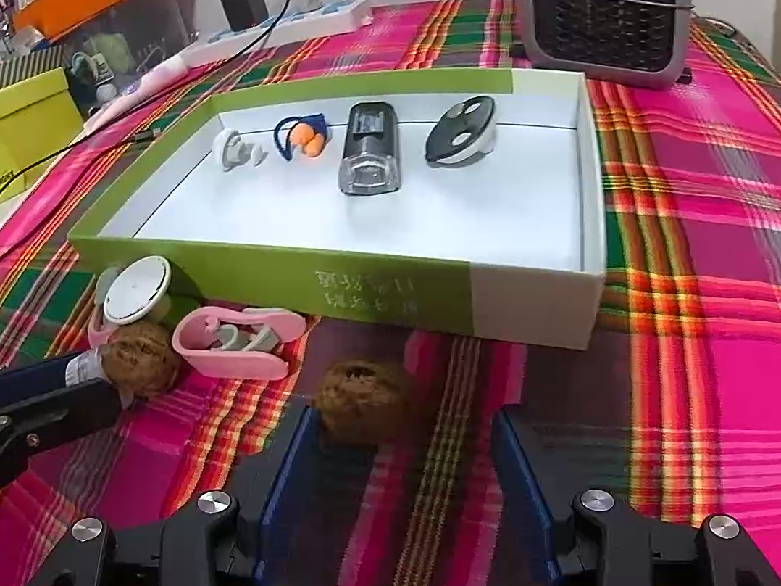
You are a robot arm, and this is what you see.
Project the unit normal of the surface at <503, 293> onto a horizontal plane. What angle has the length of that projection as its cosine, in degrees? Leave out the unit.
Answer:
0
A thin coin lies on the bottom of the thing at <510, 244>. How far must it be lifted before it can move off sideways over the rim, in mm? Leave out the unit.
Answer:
36
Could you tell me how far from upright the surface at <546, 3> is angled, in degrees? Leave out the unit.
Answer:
2
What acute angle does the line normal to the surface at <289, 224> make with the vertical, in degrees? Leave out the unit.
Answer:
2
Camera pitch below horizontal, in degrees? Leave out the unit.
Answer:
48
